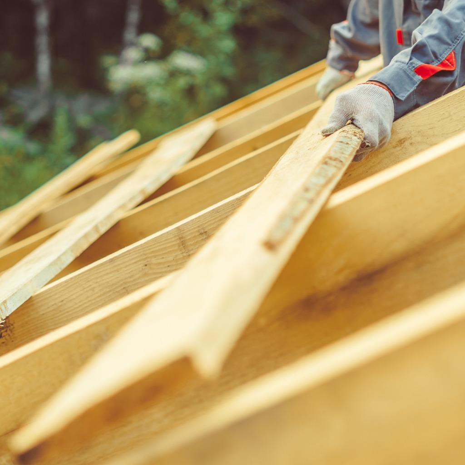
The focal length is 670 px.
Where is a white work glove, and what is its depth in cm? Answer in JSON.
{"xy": [364, 115], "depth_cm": 120.0}
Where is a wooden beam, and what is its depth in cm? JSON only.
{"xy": [213, 267], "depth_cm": 87.7}
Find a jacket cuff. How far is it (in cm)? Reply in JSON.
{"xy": [399, 86], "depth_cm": 130.1}
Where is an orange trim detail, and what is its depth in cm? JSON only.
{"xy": [436, 68], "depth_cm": 133.1}
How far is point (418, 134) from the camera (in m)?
1.25
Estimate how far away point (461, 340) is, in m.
0.75
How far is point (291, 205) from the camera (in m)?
0.92
